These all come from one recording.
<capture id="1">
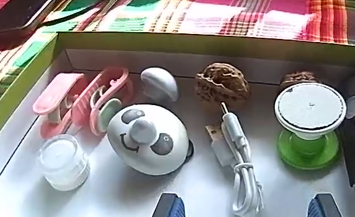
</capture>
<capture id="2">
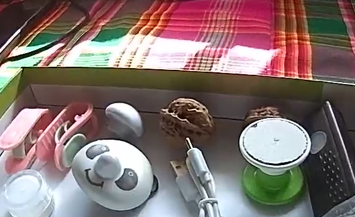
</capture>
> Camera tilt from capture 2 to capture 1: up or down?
down
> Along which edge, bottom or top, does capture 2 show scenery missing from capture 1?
top
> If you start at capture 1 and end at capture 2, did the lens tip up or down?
up
